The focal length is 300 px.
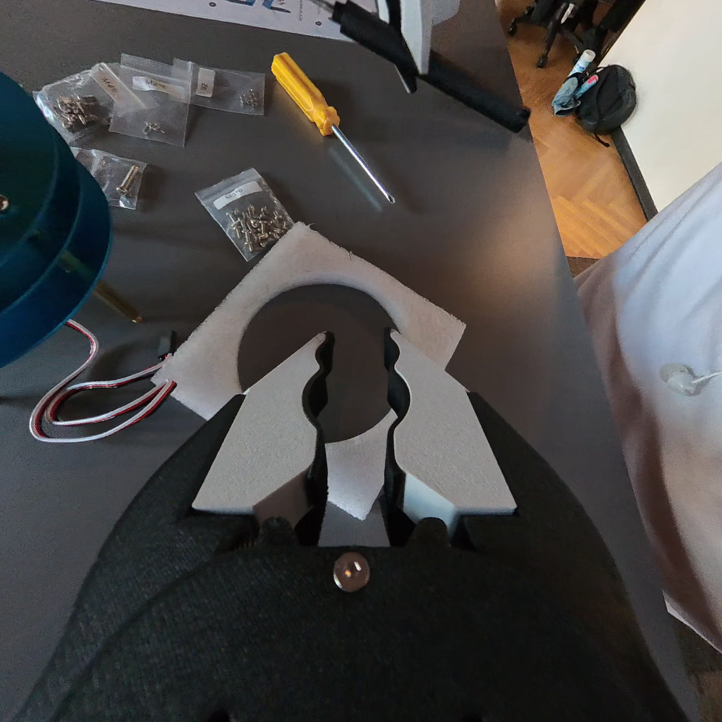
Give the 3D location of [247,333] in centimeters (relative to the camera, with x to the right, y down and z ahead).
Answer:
(-6.2, -1.5, 16.5)

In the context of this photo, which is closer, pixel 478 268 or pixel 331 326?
pixel 331 326

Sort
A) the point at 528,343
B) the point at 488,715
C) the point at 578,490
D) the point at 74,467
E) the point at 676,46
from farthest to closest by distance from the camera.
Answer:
the point at 676,46 → the point at 528,343 → the point at 578,490 → the point at 74,467 → the point at 488,715

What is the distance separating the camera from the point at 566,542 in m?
0.057

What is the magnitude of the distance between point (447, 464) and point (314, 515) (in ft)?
0.312

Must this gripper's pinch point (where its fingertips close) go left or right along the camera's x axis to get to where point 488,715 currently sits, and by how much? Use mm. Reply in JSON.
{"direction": "right", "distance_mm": 16}

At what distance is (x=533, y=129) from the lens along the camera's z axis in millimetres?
2135

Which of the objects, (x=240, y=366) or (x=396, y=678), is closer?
(x=396, y=678)

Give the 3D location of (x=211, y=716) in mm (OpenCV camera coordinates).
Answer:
(-18, 44, 37)

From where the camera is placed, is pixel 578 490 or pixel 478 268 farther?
pixel 478 268

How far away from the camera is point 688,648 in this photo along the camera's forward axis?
119.1cm

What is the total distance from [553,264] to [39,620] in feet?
1.071

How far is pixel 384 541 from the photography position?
0.144 meters

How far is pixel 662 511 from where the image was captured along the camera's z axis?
198 mm

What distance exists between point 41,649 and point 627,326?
0.371 meters

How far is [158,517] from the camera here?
0.203 ft

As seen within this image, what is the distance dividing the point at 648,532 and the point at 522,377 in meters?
0.142

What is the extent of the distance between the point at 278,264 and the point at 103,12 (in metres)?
0.258

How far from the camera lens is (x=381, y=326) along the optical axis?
0.179 metres

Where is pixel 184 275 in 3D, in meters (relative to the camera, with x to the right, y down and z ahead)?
(-0.100, -0.048, 0.171)

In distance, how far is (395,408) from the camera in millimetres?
109

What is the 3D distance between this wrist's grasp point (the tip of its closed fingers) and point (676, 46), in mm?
3169

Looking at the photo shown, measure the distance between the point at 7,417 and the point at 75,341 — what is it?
1.64 inches

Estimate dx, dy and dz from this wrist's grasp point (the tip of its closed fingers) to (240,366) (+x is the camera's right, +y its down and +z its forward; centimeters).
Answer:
(-6.3, 1.7, 0.6)

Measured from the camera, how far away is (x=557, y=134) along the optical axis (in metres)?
2.155

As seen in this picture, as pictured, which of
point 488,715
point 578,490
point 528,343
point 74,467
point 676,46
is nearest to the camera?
point 488,715

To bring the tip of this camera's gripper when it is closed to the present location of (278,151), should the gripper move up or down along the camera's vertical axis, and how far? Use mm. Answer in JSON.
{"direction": "up", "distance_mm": 130}
